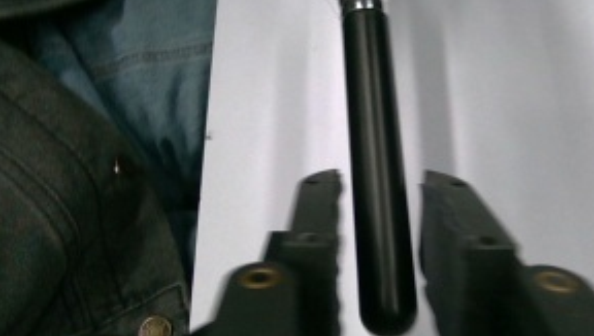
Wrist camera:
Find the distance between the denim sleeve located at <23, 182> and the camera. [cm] Close to 23.8 cm.
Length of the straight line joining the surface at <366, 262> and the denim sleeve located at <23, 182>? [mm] Around 214 mm.
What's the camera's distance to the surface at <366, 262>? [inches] The surface at <366, 262> sits about 3.4 in away.
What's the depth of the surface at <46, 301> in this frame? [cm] About 23.9 cm from the camera.
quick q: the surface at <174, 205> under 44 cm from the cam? Yep
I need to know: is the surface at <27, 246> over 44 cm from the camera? Nope
